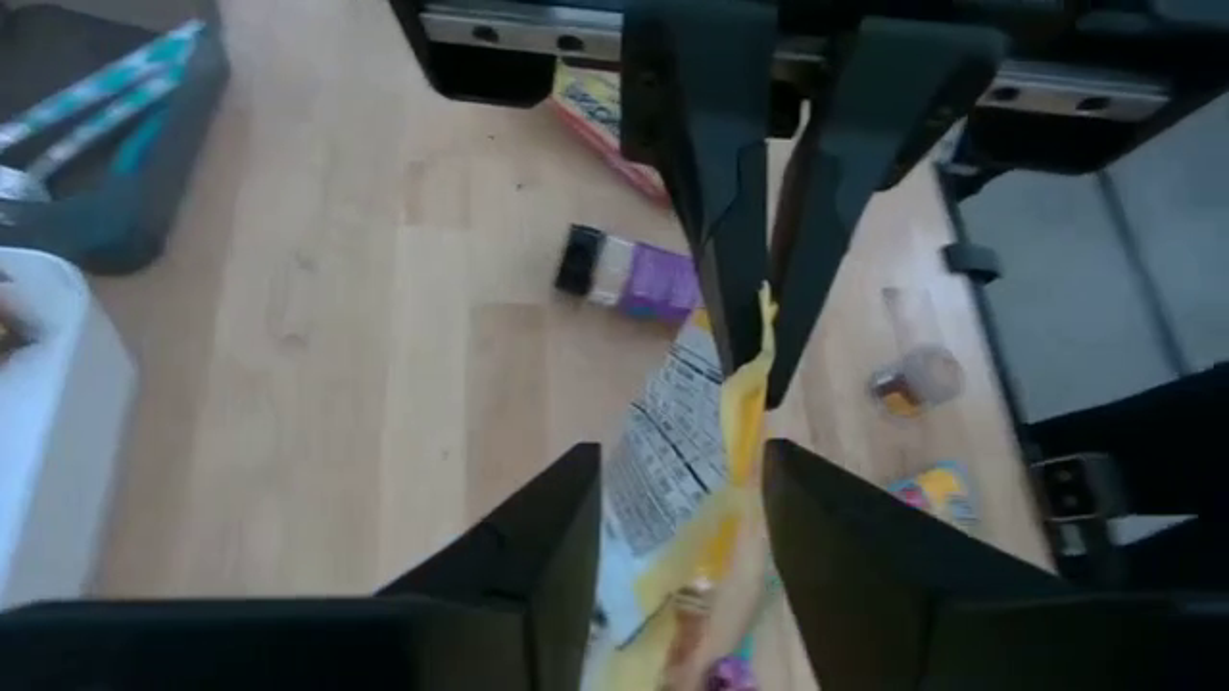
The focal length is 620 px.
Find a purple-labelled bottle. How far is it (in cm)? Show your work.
Location: (634, 277)
Edge pixels: (621, 310), (641, 244)
Size in pixels = √((641 − 621)² + (310 − 244)²) = 69 px
Actual size ≈ 4.4 cm
Distance = focal length × actual size ÷ size in pixels = 620 × 4.4 ÷ 69 = 39.5 cm
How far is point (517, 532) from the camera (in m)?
0.072
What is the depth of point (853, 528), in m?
0.072
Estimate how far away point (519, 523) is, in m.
0.074
